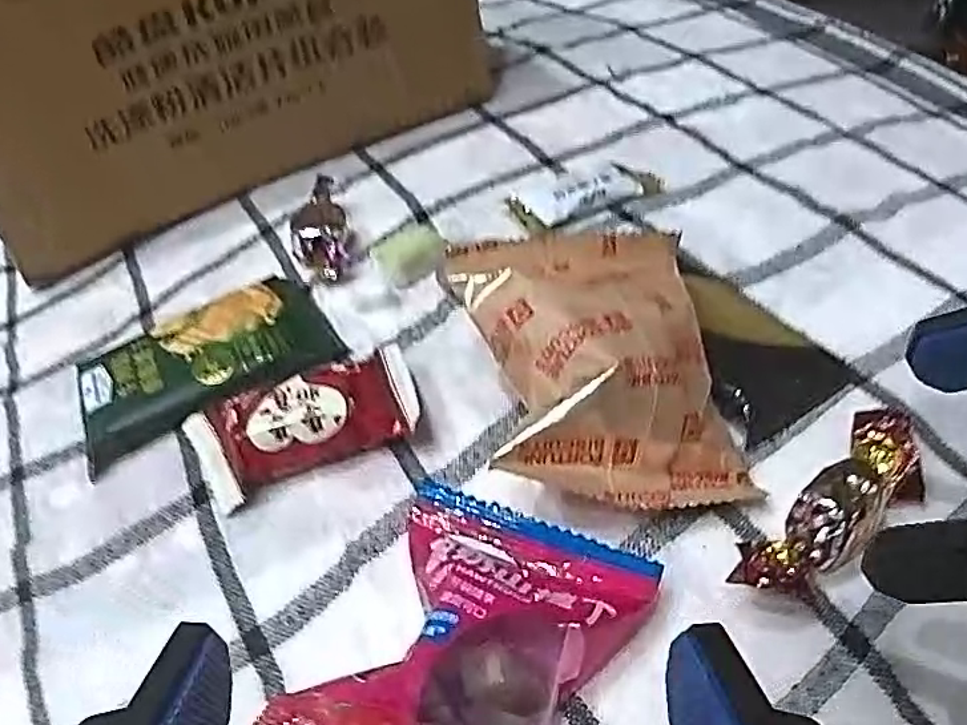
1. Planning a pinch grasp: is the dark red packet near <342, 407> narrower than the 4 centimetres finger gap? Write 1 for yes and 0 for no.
1
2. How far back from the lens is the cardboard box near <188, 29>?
28.3 centimetres
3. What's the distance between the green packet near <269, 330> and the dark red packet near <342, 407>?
5.8 centimetres
